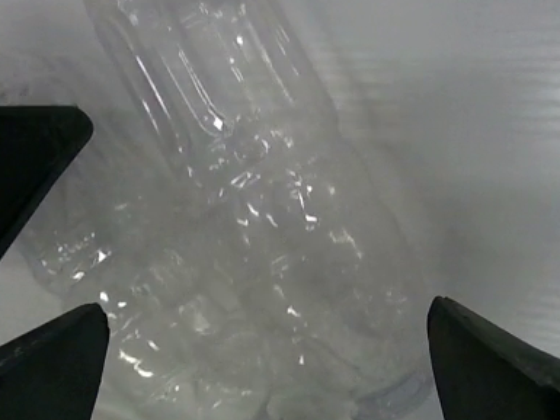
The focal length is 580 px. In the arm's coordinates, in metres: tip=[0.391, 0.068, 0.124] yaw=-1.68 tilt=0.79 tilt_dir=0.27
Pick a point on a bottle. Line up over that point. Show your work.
Bottle: at (328, 257)
Where the gripper would land: (344, 259)
Gap right in the image: about -0.006 m
Gap up in the image: about 0.001 m
Image right, in the arm's axes = (cos(yaw), sin(yaw)) = (cos(-1.68), sin(-1.68)) = (-0.109, -0.994)
Image up, in the arm's axes = (-sin(yaw), cos(yaw)) = (0.994, -0.109)
Move = gap right * image right + gap up * image up = -0.006 * (-0.109, -0.994) + 0.001 * (0.994, -0.109) = (0.002, 0.006) m
Goal = tip + move = (0.391, 0.068) + (0.002, 0.006) = (0.393, 0.074) m
Distance to move = sqrt(0.002^2 + 0.006^2) = 0.006 m
Already lined up (within 0.02 m)? 0.006 < 0.02, so yes
